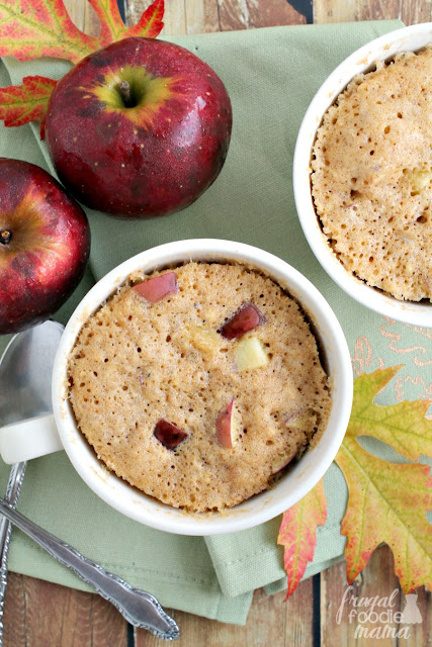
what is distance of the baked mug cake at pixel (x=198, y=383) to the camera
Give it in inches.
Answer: 13.5 in
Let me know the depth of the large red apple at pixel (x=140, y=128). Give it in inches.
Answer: 13.3 in
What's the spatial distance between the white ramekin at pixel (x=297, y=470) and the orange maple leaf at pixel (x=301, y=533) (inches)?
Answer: 2.0 in
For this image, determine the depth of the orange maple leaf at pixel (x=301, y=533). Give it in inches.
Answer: 15.1 in
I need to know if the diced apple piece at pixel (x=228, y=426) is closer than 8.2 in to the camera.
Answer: No
